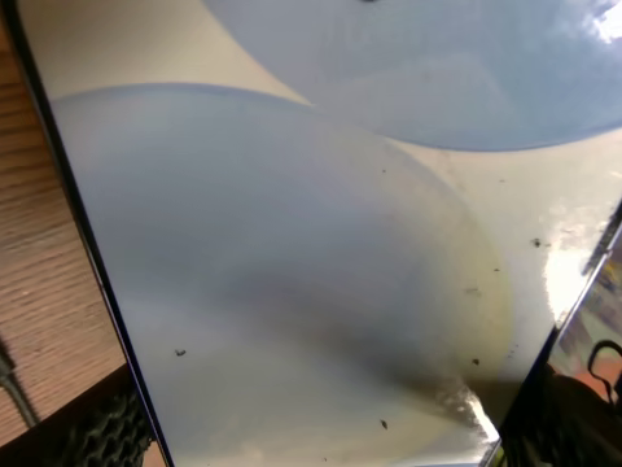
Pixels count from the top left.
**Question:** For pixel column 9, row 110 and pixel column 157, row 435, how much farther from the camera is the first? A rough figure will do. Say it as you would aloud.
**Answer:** Five centimetres.

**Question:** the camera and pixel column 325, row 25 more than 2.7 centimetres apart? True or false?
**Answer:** True.

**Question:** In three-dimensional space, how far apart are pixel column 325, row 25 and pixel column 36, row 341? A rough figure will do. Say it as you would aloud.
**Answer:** Eighteen centimetres.

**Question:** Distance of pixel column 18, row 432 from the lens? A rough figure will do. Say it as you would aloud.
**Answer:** Eighteen centimetres.

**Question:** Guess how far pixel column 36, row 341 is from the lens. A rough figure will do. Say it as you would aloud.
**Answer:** Seventeen centimetres.

